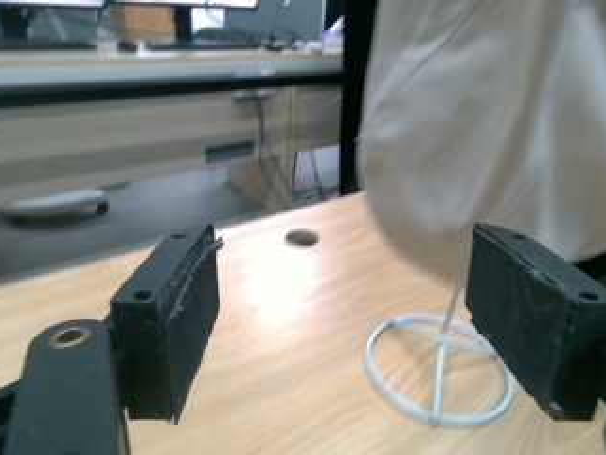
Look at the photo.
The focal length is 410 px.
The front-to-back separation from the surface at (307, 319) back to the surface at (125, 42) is 107.5 cm.
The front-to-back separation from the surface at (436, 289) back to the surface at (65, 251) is 116.4 cm.
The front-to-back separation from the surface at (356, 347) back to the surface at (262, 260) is 13.5 cm.
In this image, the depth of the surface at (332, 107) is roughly 185.0 cm.
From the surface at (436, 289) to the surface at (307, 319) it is 17.1 cm.
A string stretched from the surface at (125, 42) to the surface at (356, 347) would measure 155.0 cm.
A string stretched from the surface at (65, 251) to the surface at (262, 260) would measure 145.4 cm.
